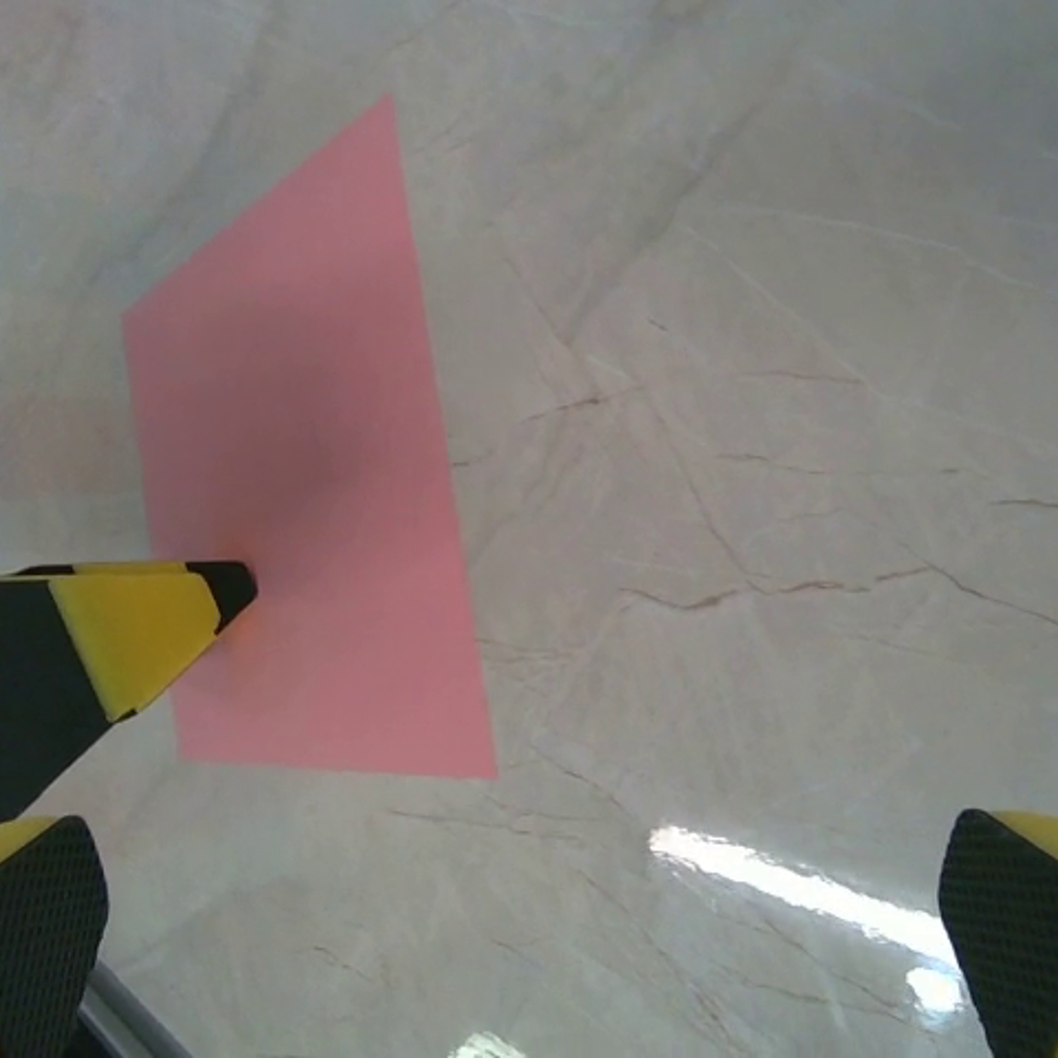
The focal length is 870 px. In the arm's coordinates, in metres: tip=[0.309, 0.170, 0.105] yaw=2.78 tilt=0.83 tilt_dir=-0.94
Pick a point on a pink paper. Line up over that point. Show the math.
Pink paper: pixel (285, 397)
Going straight down, the gripper lands at: (867, 696)
Error right in the picture ≈ -0.196 m
Error up in the picture ≈ 0.074 m
Picture right, in the arm's axes = (cos(yaw), sin(yaw)) = (cos(2.78), sin(2.78)) = (-0.935, 0.354)
Picture up, in the arm's axes = (-sin(yaw), cos(yaw)) = (-0.354, -0.935)
Move = error right × picture right + error up × picture up = -0.196 × (-0.935, 0.354) + 0.074 × (-0.354, -0.935) = (0.157, -0.139) m
Goal = tip + move = (0.309, 0.170) + (0.157, -0.139) = (0.466, 0.031) m
Length of the move = √(0.157² + (-0.139)²) = 0.210 m
Lined up before moving (within 0.02 m)? 0.210 ≥ 0.02, so no
